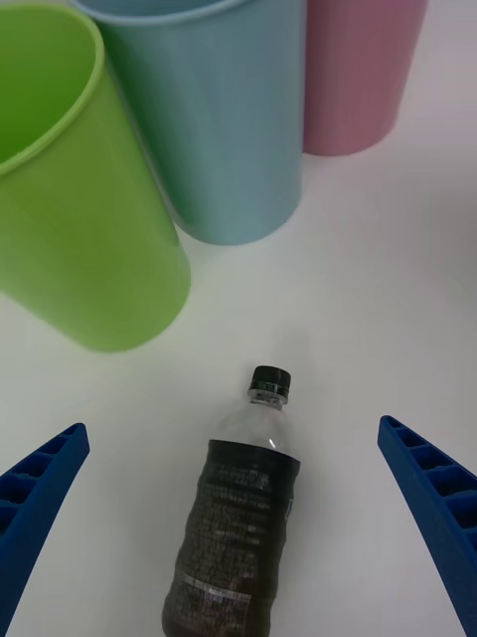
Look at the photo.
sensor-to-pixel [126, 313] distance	33.0cm
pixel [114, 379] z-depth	37.4cm
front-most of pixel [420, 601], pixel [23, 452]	Pixel [420, 601]
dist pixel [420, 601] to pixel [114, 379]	29.9cm
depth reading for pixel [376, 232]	39.8cm
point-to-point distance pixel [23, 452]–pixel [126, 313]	16.7cm
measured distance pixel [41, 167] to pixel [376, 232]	31.5cm
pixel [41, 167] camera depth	19.4cm
